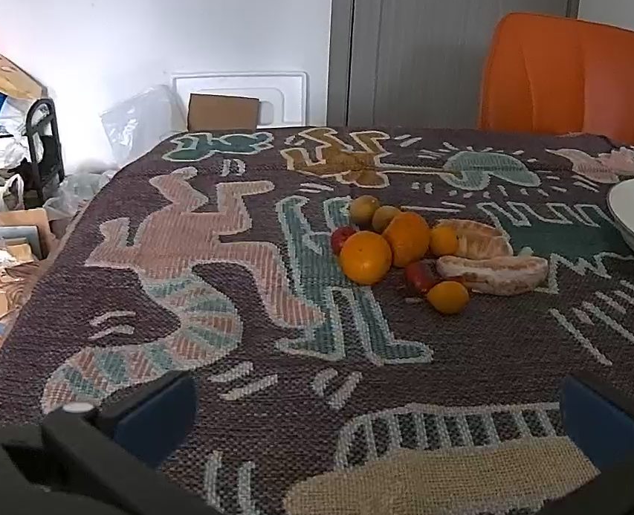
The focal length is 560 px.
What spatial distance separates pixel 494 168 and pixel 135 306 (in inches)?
16.62

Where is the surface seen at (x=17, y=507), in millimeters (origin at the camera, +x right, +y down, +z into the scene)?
(-42, 34, 62)

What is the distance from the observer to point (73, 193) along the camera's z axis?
5.661 ft

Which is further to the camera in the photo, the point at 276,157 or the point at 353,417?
the point at 276,157

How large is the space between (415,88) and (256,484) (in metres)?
1.820

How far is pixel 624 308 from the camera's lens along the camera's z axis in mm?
378

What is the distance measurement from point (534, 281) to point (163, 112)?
5.123 ft

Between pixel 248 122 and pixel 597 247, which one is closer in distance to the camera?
pixel 597 247

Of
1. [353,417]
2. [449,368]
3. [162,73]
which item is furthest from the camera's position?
[162,73]

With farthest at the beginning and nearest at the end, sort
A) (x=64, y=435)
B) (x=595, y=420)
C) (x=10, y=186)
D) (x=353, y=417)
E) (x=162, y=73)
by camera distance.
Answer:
(x=162, y=73), (x=10, y=186), (x=353, y=417), (x=595, y=420), (x=64, y=435)

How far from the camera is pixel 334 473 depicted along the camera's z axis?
26.5 cm

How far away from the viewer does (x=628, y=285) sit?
40.1 cm

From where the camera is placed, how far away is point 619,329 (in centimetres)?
35.9

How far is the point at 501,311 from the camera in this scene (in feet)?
1.260

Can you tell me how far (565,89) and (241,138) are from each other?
65.4cm

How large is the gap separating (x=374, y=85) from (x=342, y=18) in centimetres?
27.1

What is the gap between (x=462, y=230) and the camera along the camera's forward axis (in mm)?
452

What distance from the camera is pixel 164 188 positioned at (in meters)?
0.549

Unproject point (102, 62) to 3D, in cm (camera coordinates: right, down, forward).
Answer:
(-78.0, -68.5, 178.9)

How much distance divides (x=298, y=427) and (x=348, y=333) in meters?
0.087

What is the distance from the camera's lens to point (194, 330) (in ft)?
1.175

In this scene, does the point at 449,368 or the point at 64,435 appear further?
the point at 449,368

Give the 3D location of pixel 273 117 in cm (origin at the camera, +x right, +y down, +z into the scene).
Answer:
(-16.0, -49.1, 190.1)
